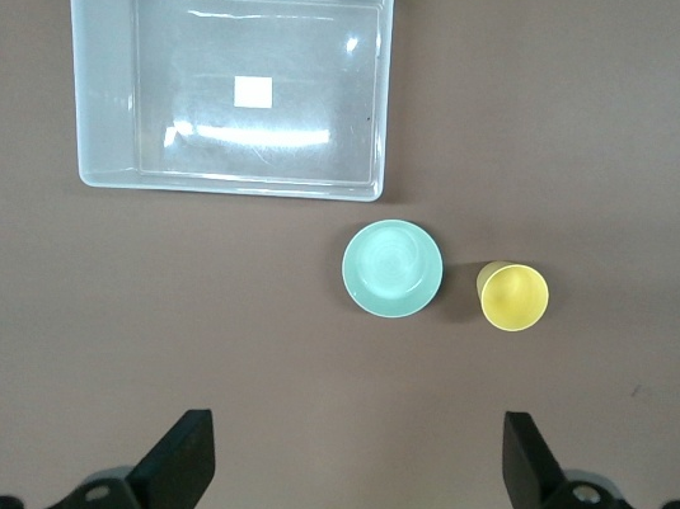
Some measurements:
Q1. What's the left-right separation from the fingertips to the cup at 514,293? A rough figure will do.
A1. right: 16 cm

Q2. Teleop check — nudging the hand 90 cm forward, would it still be short of the cup at 514,293? Answer yes or no.
A2. no

